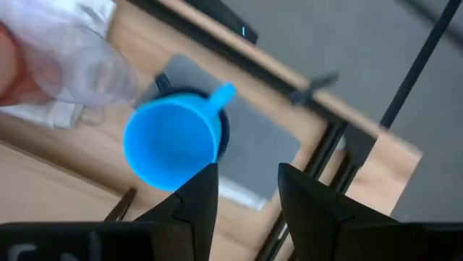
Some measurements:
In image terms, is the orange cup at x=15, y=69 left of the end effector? Yes.
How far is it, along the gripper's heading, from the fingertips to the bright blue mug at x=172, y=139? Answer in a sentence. The approach-axis offset between the TCP and the bright blue mug at x=172, y=139 is 11.3 cm.
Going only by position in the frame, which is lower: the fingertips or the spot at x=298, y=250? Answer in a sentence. The spot at x=298, y=250 is lower in the frame.
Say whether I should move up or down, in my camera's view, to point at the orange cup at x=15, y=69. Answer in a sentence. The gripper, to aim squarely at the orange cup at x=15, y=69, must move in the image up.
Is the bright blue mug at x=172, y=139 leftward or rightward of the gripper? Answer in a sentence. Relative to my fingers, the bright blue mug at x=172, y=139 is on my left.
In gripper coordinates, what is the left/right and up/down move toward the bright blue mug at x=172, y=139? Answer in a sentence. The in-plane displacement from the gripper axis to the bright blue mug at x=172, y=139 amounts to 6.5 cm left and 3.0 cm down.
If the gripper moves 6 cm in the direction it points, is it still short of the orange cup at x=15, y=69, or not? Yes.
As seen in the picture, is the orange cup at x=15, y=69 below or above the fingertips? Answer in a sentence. In the picture, the orange cup at x=15, y=69 is above the fingertips.
